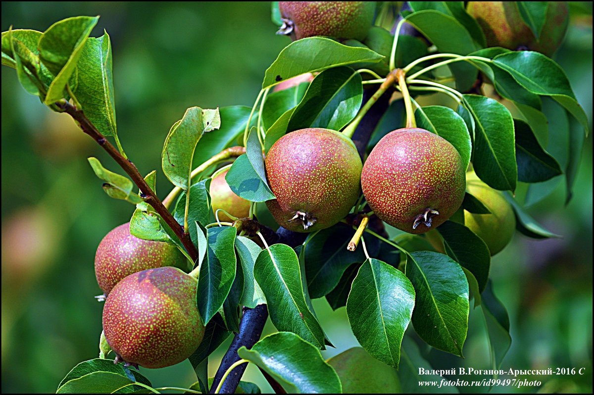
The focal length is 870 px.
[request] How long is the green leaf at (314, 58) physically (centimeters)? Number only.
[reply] 7
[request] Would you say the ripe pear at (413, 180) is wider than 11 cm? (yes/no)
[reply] No.
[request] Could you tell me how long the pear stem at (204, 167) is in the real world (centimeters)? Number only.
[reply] 6
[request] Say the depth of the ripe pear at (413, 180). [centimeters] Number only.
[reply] 51
